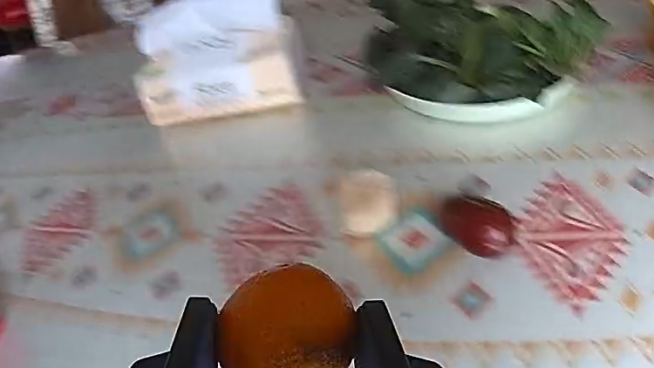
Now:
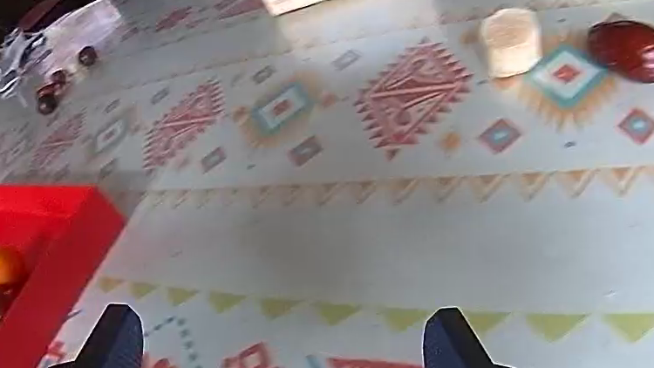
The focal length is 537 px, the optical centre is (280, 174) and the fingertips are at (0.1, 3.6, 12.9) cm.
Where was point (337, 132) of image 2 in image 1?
[195, 270]
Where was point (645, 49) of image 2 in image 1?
[489, 227]
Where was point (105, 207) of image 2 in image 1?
out of view
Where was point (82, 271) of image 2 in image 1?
out of view
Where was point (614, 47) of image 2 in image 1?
[462, 219]
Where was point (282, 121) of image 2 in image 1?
[148, 249]
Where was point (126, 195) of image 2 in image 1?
[3, 297]
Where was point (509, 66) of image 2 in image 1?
[361, 227]
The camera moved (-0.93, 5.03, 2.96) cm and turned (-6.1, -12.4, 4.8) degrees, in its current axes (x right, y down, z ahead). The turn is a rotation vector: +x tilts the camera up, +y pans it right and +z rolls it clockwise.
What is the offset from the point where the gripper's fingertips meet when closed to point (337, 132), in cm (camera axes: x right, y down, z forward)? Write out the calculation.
Same point in image 1: (195, 270)
Lens distortion: small
Corrected for the turn = (195, 270) rotated by (6.1, 12.4, -4.8) degrees = (318, 213)
Shift in y = 213 - 132 = 81 px
Pixels from centre = 213 - 174 = 39 px
Depth = (focal length * move down - pixels from centre * move ahead) / shift = (537 * 5.03 - 39 * 2.96) / 81 = (2701.11 - 115.44) / 81 = 2585.67 / 81 = 31.9 cm
Right of the camera = (x - centre x) * depth / focal length = (337 - 280) * 31.9 / 537 = 3.4 cm
Down from the camera = (y - centre y) * depth / focal length = (132 - 174) * 31.9 / 537 = -2.5 cm
Offset = (right, down, depth) - fingertips = (3.4, -2.5, 31.9) - (0.1, 3.6, 12.9) = (3.3, -6.1, 19.0) cm
If I closed now, would that point be between the fingertips? no
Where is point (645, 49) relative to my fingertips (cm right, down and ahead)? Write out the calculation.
Same point in image 1: (489, 227)
Lens distortion: too large to triangulate
Depth by eye: about 20.7 cm
Right of the camera: about 17.4 cm
Down from the camera: about -6.0 cm
Offset = (right, down, depth) - fingertips = (17.4, -6.0, 20.7) - (0.1, 3.6, 12.9) = (17.3, -9.6, 7.8) cm
If I closed now, would that point be between the fingertips? no
